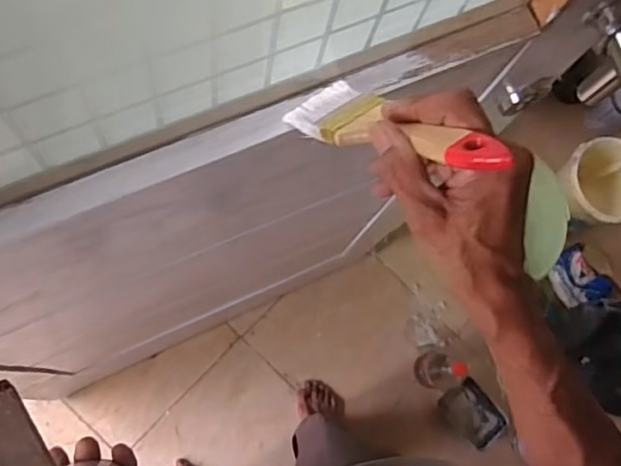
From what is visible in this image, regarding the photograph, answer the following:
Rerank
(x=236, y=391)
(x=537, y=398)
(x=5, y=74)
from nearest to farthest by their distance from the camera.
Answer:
(x=5, y=74) → (x=537, y=398) → (x=236, y=391)

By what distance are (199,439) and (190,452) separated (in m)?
0.04

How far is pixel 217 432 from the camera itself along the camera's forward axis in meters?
1.32

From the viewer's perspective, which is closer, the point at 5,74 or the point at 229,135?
the point at 5,74

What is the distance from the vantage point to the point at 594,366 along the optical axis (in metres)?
1.46

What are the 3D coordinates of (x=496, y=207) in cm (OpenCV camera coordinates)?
(9.8, -1.1, 31.1)

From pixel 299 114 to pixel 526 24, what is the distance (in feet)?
0.65

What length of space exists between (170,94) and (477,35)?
243 millimetres

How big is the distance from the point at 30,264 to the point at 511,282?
0.35 m

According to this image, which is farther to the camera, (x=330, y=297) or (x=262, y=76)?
(x=330, y=297)

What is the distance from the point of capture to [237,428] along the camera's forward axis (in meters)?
1.33

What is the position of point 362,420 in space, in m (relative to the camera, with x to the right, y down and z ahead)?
(0.131, 0.482, 1.400)

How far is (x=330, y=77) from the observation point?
423 millimetres

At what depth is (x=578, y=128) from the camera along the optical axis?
1.59 m

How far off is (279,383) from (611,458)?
107.4 centimetres

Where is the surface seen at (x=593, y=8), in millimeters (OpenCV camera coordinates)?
(223, -173, 487)

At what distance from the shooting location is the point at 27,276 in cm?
46.6

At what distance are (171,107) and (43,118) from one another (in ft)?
0.26

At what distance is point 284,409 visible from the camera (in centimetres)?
134.0

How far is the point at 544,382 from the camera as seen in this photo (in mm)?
336

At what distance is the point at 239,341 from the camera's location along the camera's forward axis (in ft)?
4.53

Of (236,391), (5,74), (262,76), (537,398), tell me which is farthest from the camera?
(236,391)
